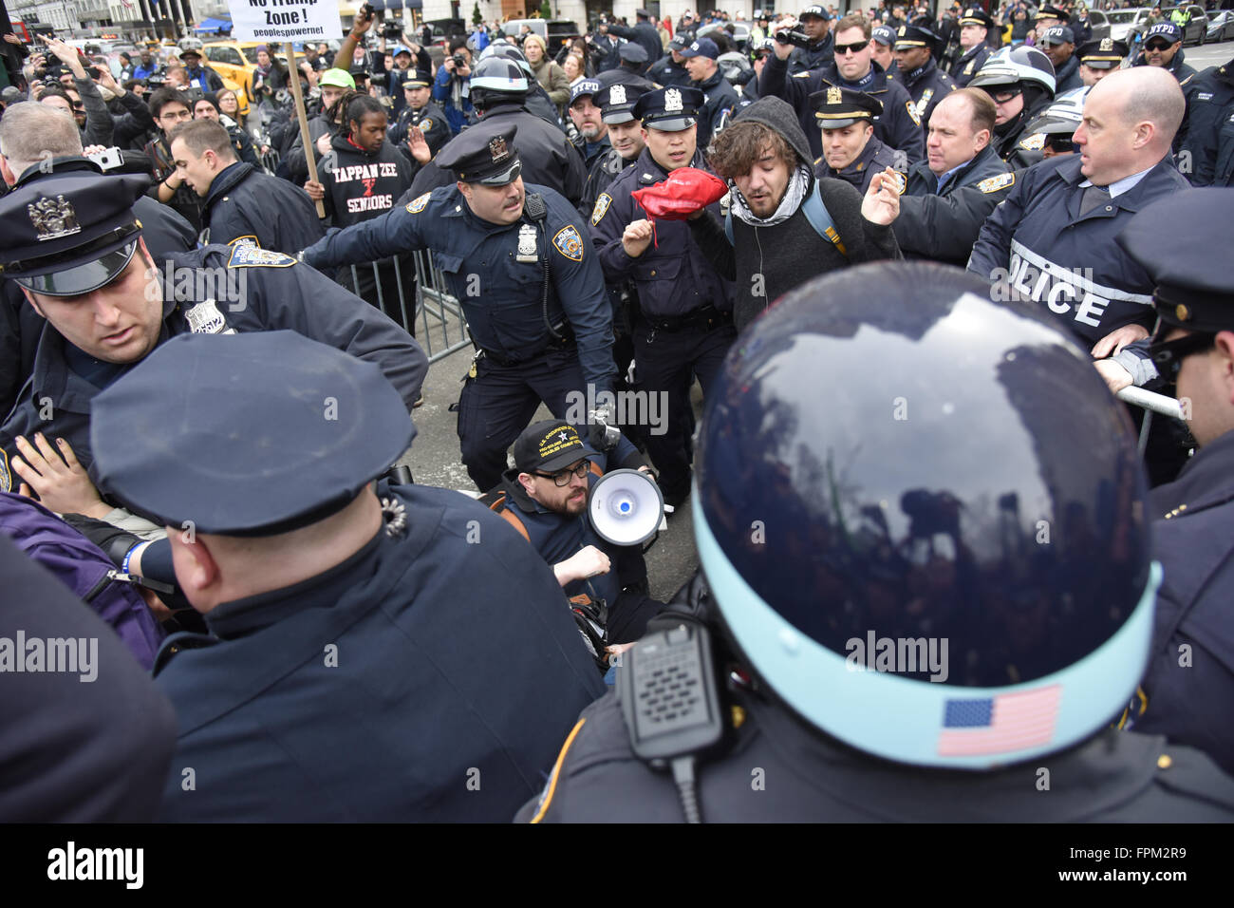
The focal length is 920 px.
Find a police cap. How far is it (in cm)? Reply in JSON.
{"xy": [246, 432], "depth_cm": 79.4}
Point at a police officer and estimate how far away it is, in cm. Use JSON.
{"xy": [334, 598], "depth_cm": 84.0}
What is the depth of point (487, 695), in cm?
87.9
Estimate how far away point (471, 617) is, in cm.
89.3
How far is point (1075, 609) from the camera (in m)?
0.597
